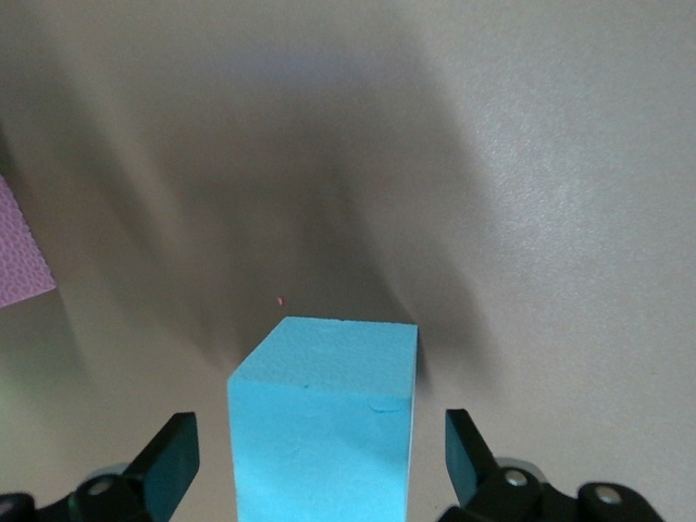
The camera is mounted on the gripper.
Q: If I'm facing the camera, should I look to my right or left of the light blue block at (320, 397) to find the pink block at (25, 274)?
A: right
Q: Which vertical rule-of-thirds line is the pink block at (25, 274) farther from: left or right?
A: right
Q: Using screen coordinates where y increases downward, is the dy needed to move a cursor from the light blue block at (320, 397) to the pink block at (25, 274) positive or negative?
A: negative
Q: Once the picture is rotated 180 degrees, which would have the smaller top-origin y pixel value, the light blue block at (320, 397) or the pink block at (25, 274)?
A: the light blue block
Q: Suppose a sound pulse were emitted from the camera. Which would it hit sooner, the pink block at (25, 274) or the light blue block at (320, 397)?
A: the light blue block
